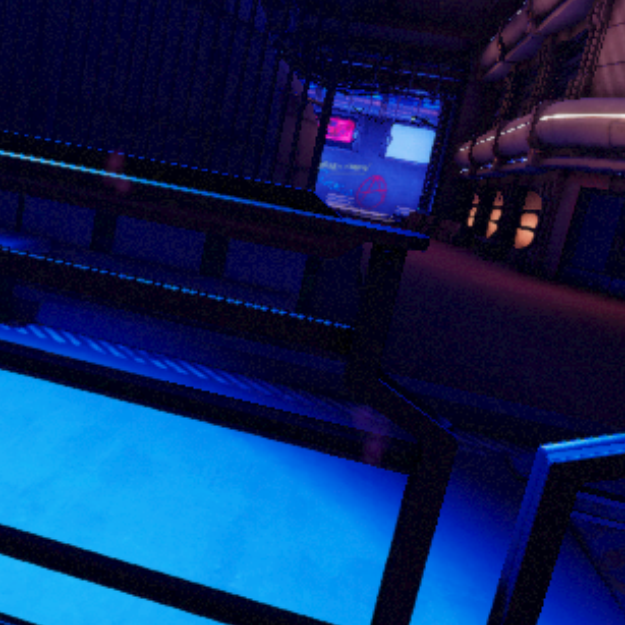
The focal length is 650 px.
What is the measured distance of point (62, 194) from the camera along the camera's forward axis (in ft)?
3.29

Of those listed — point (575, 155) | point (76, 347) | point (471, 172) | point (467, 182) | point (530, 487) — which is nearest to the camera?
point (530, 487)

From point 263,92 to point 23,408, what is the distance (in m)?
6.81

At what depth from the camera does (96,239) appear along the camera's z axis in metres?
5.47

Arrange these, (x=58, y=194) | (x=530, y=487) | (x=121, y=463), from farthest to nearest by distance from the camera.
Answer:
(x=121, y=463), (x=530, y=487), (x=58, y=194)

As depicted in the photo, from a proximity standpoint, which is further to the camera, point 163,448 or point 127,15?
point 127,15

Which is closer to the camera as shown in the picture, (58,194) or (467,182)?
(58,194)

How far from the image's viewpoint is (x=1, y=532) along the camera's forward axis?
1.18m

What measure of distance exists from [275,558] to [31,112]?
14.8ft

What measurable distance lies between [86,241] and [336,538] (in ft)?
11.9

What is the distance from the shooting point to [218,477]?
3100mm

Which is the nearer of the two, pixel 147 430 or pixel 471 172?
pixel 147 430

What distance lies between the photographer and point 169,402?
1.12m

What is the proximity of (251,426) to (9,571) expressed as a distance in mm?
1486

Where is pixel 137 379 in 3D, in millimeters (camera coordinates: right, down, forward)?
(-309, 115, 1105)

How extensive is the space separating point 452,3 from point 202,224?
3178cm

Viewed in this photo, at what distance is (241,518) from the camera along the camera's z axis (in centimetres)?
280

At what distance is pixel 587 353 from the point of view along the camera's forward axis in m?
8.18

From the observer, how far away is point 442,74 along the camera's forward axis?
3584cm

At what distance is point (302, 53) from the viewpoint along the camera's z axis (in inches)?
1439

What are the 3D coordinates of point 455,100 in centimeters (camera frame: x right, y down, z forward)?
(781, -1210, 3795)

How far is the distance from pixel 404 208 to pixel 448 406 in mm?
49516

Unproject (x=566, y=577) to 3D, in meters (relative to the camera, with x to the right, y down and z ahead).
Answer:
(1.06, 1.13, 3.03)
